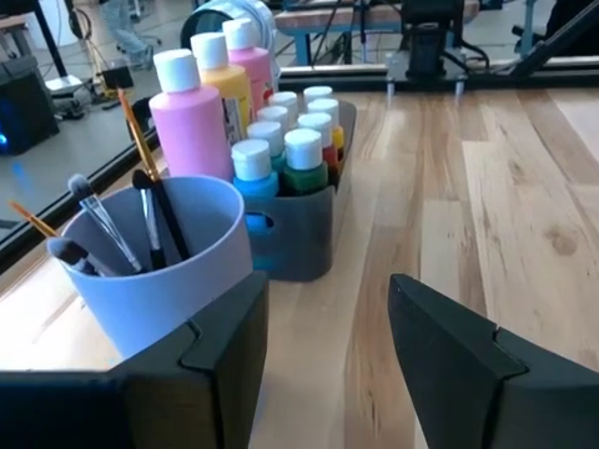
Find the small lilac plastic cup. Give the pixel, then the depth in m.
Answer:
[165,275], 0.137 m

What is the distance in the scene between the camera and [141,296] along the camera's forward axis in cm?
14.0

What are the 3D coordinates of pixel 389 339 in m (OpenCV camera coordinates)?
(0.059, 0.075, 0.264)

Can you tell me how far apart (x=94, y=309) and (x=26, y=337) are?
20.0cm

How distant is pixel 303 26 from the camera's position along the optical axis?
1.698 metres

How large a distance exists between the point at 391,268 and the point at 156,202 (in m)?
0.195

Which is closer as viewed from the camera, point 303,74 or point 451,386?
point 451,386

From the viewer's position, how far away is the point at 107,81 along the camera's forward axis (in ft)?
13.459

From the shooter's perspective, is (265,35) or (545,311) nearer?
(545,311)

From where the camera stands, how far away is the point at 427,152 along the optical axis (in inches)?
19.06

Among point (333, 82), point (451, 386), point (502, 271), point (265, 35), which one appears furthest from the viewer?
point (333, 82)

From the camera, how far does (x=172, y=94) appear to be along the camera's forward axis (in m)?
0.272

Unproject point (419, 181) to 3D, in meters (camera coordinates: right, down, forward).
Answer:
(0.128, -0.046, 0.431)

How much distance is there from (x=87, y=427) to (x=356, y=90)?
73.5cm

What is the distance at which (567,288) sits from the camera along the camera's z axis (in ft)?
0.934

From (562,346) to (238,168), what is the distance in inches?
9.35

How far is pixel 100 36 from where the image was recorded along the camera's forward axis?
15.312 ft

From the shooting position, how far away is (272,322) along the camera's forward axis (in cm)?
28.6
